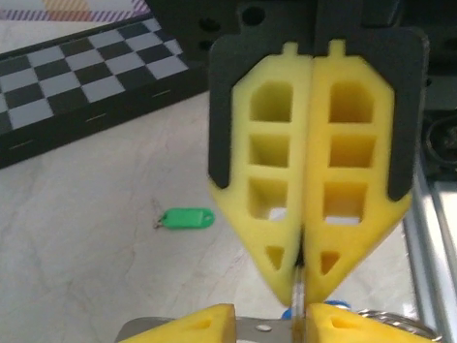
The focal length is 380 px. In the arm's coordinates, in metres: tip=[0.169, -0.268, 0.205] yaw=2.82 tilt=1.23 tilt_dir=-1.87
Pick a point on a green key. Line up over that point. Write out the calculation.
Green key: at (177, 218)
Where the gripper would land: below the picture
Gap right in the picture ~ -0.092 m
Gap up in the picture ~ 0.180 m
Picture right, in the arm's axes = (cos(yaw), sin(yaw)) = (cos(2.82), sin(2.82)) = (-0.949, 0.316)
Picture up, in the arm's axes = (-sin(yaw), cos(yaw)) = (-0.316, -0.949)
Move = gap right * picture right + gap up * picture up = -0.092 * (-0.949, 0.316) + 0.180 * (-0.316, -0.949) = (0.030, -0.200) m
Goal = tip + move = (0.169, -0.268) + (0.030, -0.200) = (0.199, -0.468) m
Length of the move = sqrt(0.030**2 + (-0.200)**2) = 0.202 m
Lined up before the move (within 0.02 m)? 0.202 >= 0.02, so no
